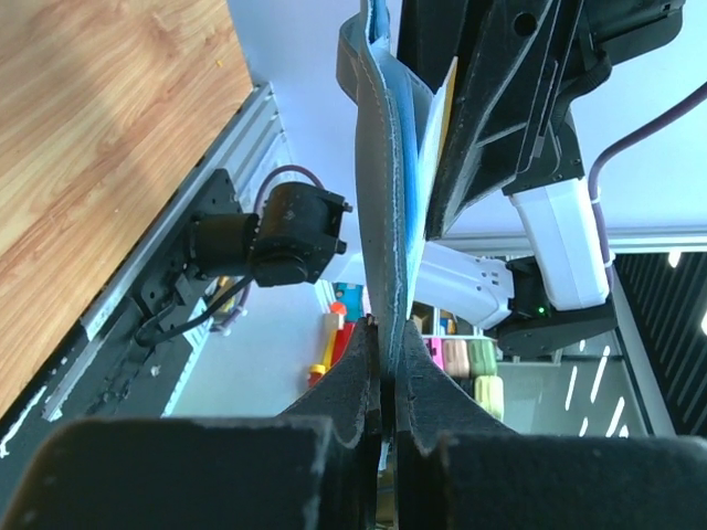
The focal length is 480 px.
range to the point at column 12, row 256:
30.2 centimeters.
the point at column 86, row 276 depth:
35.7 centimeters.
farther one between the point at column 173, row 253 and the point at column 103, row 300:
The point at column 173, row 253.
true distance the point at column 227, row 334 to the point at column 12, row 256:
26.7 centimeters.
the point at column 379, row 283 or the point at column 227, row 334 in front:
The point at column 379, row 283.
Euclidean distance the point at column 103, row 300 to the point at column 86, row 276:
2.6 centimeters.
